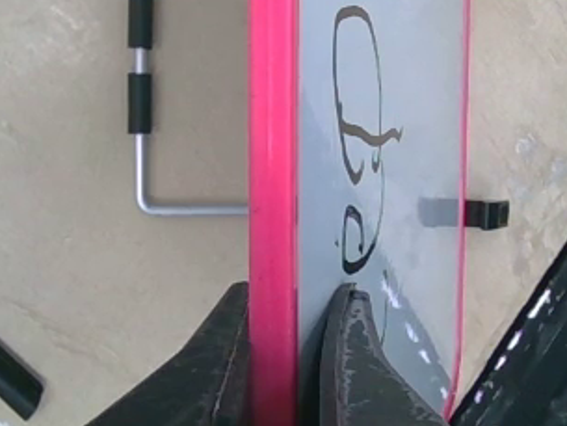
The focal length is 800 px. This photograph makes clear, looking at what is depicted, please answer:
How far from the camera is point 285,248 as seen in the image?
0.356 feet

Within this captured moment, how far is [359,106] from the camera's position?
0.479 ft

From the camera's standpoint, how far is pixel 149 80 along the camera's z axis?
0.343 metres

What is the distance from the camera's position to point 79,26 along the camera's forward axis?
0.335 m

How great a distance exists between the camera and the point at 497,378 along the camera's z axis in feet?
1.346

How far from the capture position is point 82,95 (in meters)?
0.339

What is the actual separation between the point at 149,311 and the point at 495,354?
0.589 ft

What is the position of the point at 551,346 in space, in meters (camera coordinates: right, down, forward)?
(0.141, 0.070, 0.415)

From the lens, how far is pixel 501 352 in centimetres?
41.1

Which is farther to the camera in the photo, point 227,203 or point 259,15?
point 227,203

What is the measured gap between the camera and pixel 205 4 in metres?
0.346

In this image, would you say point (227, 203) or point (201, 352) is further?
point (227, 203)

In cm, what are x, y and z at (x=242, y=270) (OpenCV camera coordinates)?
(-1.8, 2.6, 36.7)

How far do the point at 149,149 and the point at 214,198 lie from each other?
0.036 meters

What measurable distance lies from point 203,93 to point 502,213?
0.157 m

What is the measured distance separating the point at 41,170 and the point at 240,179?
0.276ft

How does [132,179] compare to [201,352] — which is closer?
[201,352]

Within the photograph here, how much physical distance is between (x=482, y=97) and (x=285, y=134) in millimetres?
303

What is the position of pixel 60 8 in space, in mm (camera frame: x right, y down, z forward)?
(-92, -85, 332)

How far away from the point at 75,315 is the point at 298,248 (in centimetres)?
25.9

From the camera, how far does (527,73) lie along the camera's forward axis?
395 millimetres
